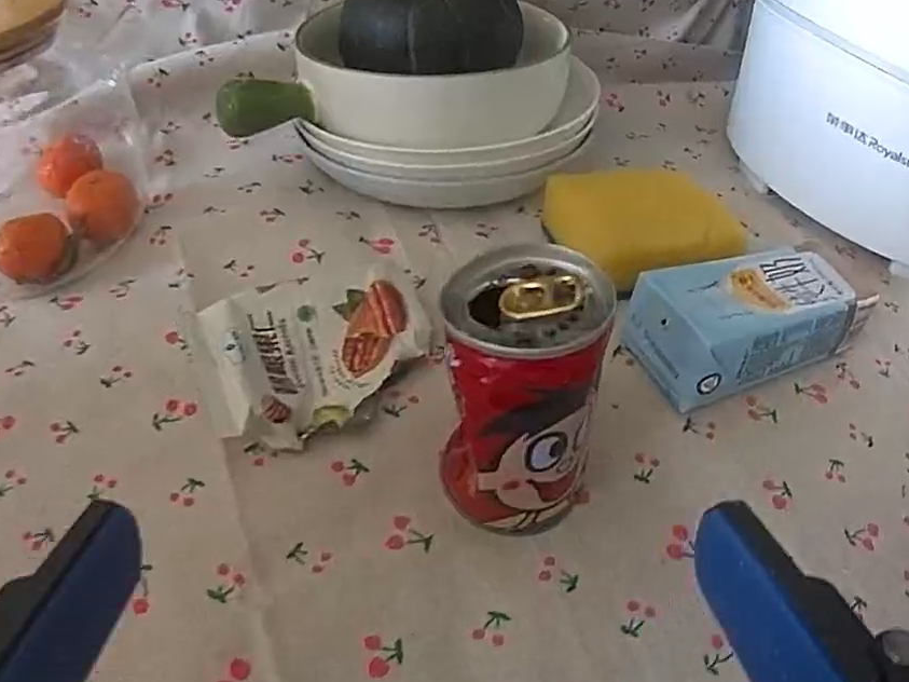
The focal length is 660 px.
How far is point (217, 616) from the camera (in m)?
0.182
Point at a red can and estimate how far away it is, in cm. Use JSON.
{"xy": [528, 390], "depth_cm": 16.4}
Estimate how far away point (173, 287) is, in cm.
28.5
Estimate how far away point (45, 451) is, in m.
0.219
